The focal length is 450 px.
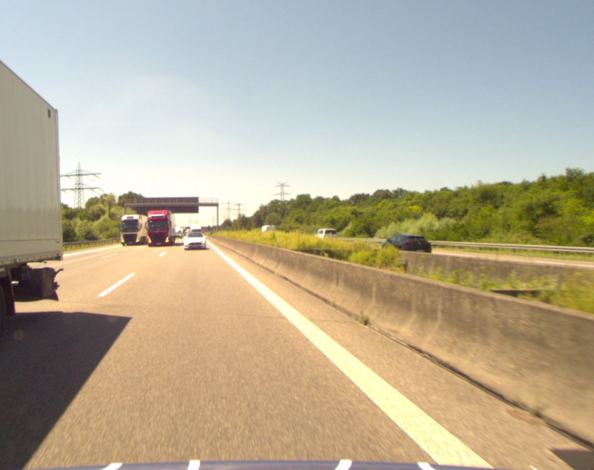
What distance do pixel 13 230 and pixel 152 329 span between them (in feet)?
8.98

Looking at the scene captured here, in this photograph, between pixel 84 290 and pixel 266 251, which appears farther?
pixel 266 251

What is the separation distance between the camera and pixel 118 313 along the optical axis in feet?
28.1

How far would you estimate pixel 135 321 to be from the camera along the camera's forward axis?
783cm

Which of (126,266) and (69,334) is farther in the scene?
(126,266)

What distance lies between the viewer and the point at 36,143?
687 cm

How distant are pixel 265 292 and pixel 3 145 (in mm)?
7440

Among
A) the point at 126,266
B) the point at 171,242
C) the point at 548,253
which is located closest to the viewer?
the point at 126,266

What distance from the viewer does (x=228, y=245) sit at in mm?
38241

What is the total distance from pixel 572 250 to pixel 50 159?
120 ft

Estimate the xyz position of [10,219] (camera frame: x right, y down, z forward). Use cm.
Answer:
(-413, -23, 567)

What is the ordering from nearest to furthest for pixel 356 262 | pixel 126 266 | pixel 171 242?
pixel 356 262
pixel 126 266
pixel 171 242

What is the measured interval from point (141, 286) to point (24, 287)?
611 centimetres

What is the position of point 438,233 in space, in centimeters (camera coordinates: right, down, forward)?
(1420, -14, 5268)

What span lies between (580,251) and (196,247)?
26.9 meters

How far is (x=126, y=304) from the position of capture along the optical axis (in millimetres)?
9611

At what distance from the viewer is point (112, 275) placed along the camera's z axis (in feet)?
52.1

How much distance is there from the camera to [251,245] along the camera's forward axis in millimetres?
23357

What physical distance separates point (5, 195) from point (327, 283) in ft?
21.1

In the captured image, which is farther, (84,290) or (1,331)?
(84,290)

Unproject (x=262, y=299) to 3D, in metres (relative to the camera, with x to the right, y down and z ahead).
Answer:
(-0.93, 1.51, 10.59)

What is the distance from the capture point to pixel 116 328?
23.6ft

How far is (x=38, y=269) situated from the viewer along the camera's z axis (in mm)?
6925
